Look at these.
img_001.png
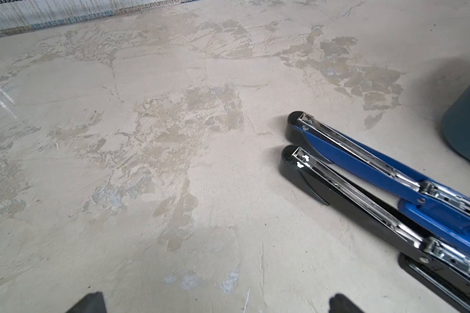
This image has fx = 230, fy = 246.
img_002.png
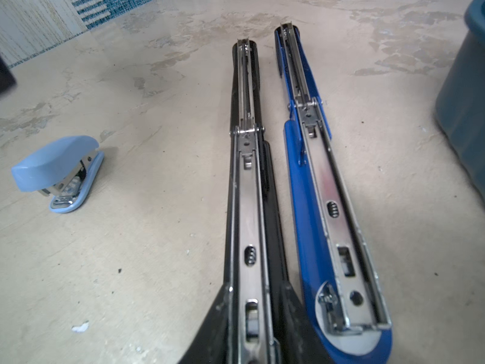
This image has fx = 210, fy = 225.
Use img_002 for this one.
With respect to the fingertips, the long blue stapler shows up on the left side of the frame.
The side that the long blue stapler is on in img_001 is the right.
